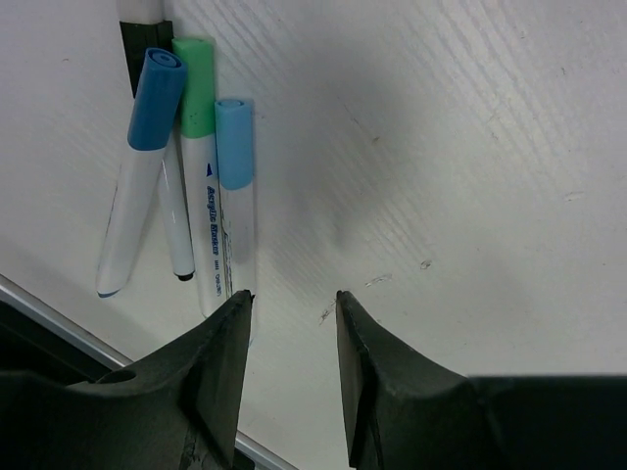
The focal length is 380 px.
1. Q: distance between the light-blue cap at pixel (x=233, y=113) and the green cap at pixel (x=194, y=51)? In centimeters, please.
2.2 centimeters
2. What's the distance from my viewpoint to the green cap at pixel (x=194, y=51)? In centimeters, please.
11.9 centimeters
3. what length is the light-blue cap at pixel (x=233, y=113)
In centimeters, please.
3.2 centimeters
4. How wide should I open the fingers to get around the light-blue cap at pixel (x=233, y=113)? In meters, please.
0.012 meters
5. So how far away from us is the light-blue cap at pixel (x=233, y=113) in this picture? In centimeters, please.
12.8 centimeters
